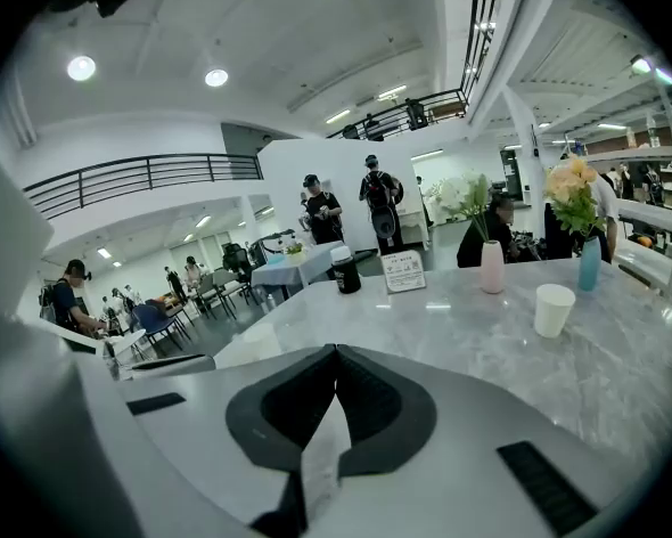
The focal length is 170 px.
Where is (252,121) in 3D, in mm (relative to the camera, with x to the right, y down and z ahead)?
(-2550, -4436, 3901)

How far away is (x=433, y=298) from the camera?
0.423m

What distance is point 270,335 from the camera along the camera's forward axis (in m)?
0.356

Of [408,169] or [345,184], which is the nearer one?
[408,169]

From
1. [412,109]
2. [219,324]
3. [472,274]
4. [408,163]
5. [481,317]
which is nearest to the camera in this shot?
[481,317]

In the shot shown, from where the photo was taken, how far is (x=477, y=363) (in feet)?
0.689

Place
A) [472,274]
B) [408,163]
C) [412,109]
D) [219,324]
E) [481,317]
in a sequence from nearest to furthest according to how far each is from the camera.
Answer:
1. [481,317]
2. [472,274]
3. [219,324]
4. [408,163]
5. [412,109]

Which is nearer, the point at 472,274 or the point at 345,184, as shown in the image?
the point at 472,274

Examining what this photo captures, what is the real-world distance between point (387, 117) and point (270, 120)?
374.2cm

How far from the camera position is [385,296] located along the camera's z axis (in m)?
0.508

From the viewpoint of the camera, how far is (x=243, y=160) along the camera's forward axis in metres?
3.988

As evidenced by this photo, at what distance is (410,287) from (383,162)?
3.511 m

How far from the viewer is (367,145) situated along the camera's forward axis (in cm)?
310.2

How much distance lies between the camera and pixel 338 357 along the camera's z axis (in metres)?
0.099

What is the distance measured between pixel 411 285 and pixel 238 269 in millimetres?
3503

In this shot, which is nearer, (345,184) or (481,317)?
(481,317)

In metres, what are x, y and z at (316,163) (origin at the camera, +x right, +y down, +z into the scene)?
(-0.466, -2.438, 3.579)

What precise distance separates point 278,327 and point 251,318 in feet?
7.588

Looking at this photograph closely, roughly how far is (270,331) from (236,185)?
4774 mm

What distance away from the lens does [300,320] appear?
51.4 centimetres

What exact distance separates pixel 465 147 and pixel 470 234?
426.4 centimetres

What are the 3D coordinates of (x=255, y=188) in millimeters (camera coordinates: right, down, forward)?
(-2226, -2207, 4230)

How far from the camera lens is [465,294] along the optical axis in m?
0.381
